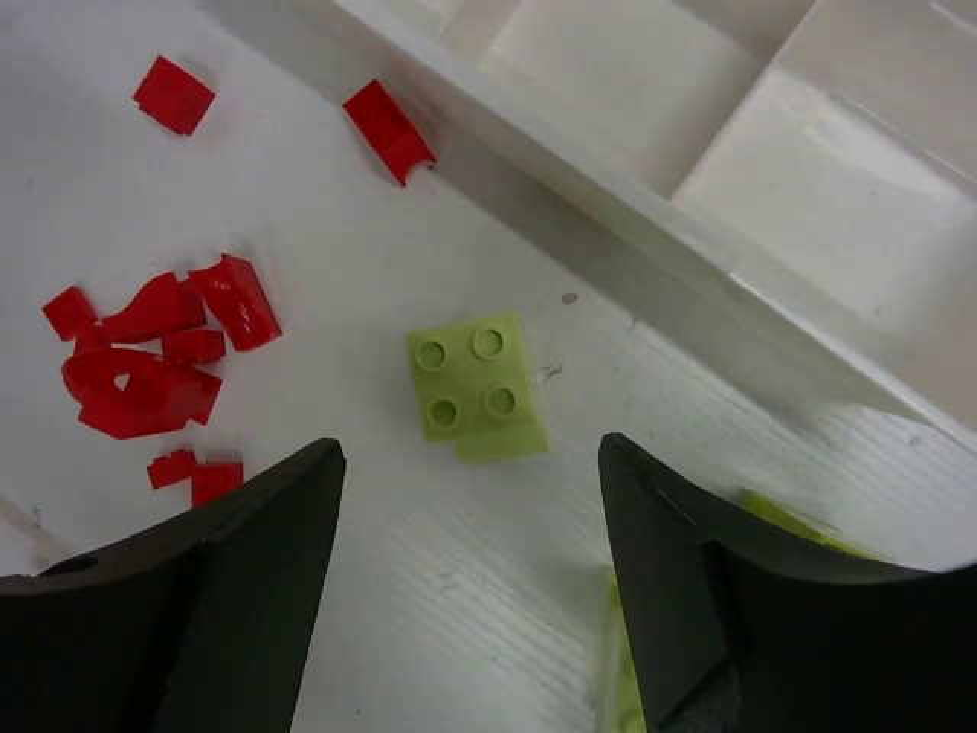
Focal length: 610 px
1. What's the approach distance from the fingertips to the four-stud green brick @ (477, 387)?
2.1 cm
